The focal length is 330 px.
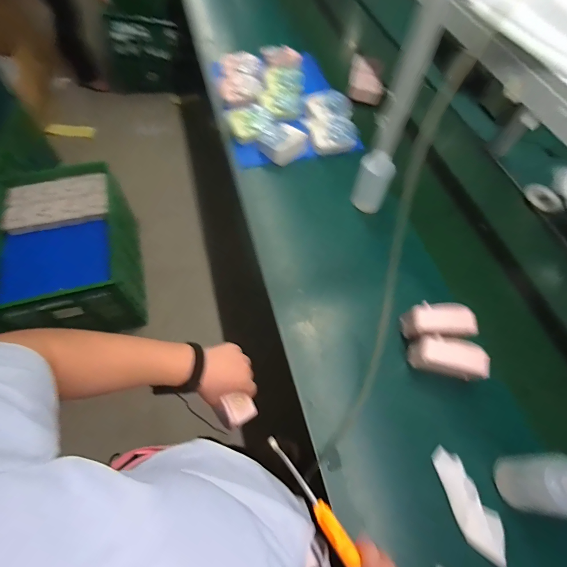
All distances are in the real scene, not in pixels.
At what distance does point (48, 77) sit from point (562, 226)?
8.982ft

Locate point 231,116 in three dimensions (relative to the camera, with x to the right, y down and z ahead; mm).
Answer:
(-163, -522, 1024)

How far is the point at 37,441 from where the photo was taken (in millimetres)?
240

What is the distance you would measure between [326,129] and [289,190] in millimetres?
218

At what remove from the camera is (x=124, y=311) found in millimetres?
1317

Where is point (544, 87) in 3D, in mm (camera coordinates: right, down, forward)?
(409, -307, 513)

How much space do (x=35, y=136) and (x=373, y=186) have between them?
5.344ft

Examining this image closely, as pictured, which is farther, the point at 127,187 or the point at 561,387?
the point at 127,187

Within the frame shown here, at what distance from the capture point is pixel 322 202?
1079 millimetres

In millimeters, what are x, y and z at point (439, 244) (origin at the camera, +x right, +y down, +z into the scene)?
(483, -121, 1014)

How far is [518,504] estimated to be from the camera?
0.546 meters

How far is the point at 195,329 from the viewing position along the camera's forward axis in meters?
1.351

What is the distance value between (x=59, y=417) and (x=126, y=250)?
647 mm

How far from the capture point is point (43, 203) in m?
1.316

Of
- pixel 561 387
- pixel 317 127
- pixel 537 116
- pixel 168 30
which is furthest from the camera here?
pixel 168 30

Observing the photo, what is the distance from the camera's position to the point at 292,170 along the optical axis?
1055mm

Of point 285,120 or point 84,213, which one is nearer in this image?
point 285,120

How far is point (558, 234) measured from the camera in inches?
36.71

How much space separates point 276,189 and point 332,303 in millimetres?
425

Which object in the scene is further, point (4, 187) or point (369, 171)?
point (4, 187)

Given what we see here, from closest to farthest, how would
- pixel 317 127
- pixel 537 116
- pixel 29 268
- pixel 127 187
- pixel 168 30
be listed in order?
pixel 537 116 → pixel 317 127 → pixel 29 268 → pixel 127 187 → pixel 168 30

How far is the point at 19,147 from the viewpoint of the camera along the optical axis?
1.504m

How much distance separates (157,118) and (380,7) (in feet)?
4.489
